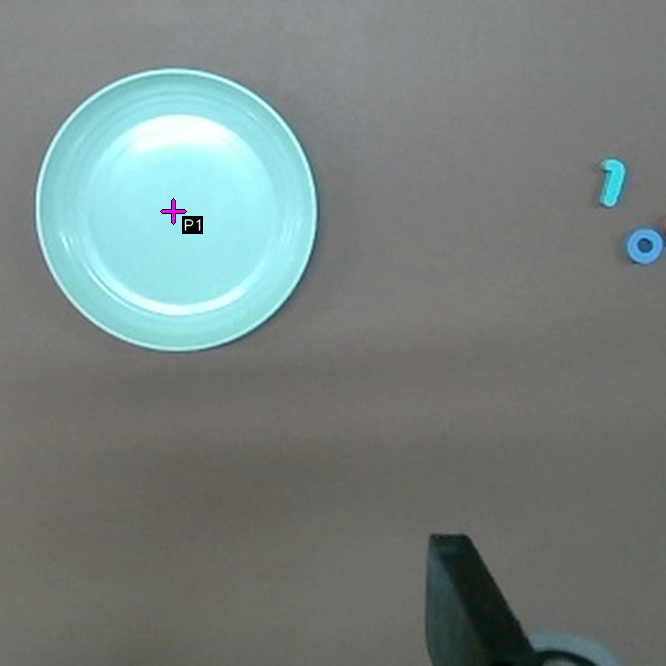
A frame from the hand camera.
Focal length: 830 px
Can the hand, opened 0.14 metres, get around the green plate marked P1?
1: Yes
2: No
2
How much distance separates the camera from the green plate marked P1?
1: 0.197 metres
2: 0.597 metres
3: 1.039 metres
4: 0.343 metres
2
